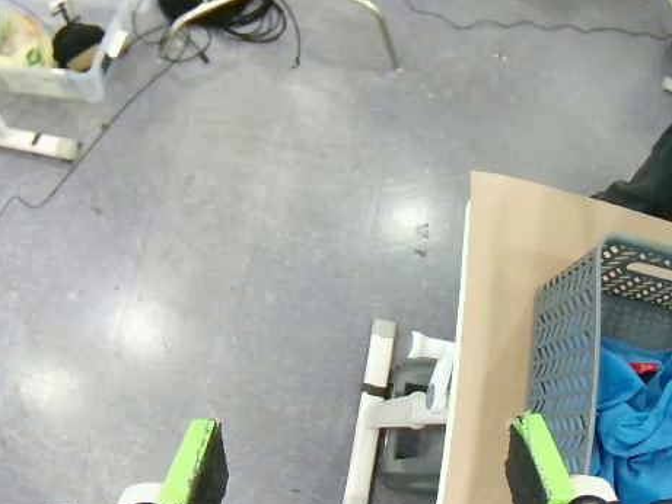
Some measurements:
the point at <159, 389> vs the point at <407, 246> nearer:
the point at <159, 389>
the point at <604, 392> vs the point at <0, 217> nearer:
the point at <604, 392>
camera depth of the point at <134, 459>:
118 cm
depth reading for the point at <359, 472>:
119 cm
